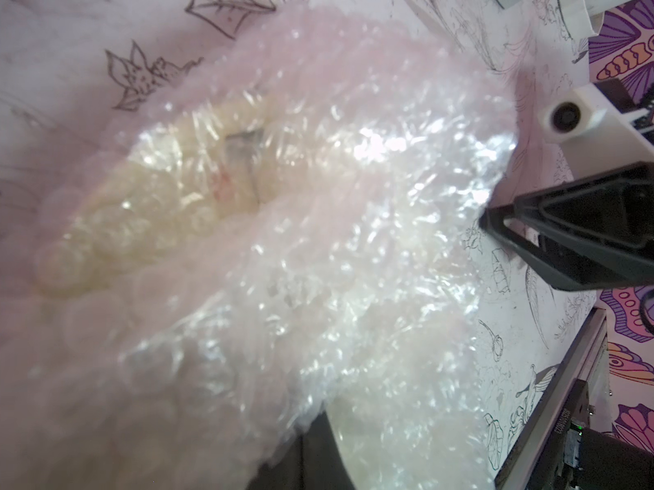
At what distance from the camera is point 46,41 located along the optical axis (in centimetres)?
6.0

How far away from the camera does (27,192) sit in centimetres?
5.8

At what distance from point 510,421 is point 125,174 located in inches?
12.87

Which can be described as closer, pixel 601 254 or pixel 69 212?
pixel 69 212

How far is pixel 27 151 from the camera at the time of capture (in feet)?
0.191

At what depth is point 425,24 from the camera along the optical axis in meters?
0.162

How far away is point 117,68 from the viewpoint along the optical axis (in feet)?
0.226

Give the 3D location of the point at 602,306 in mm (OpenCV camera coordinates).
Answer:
(485, 102, 532)

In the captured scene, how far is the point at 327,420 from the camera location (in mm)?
75

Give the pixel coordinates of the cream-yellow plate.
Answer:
(114, 228)

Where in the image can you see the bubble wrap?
[346,275]

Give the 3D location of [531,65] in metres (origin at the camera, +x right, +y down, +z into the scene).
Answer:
(0.193, -0.160, 0.277)

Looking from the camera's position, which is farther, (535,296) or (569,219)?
(535,296)

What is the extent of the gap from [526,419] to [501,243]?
0.170 m

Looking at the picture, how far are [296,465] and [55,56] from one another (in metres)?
0.108

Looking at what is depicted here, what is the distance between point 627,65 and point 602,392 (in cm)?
49.1

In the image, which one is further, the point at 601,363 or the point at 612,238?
the point at 601,363

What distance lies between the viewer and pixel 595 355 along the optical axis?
1.529 ft

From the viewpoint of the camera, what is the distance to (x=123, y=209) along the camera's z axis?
0.067 metres
